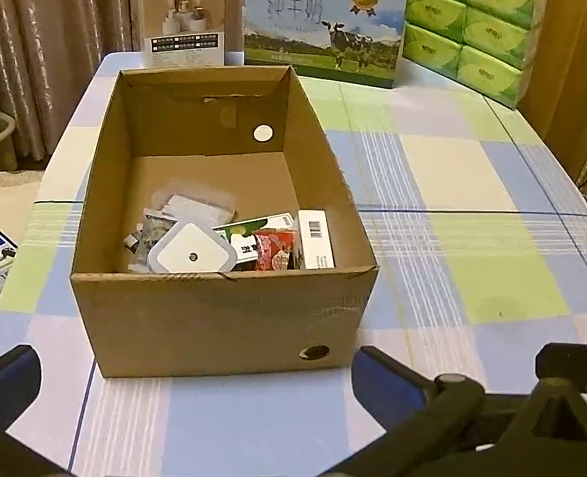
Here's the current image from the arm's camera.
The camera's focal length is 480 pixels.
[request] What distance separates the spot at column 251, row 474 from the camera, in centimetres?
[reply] around 33.9 cm
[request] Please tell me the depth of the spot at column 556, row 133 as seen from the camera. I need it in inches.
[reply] around 43.9 in
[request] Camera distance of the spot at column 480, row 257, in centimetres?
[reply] around 54.9 cm
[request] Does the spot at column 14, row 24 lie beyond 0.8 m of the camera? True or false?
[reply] true
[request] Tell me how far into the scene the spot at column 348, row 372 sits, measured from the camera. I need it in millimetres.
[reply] around 418 mm
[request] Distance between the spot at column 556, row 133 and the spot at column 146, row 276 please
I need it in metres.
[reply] around 1.187 m
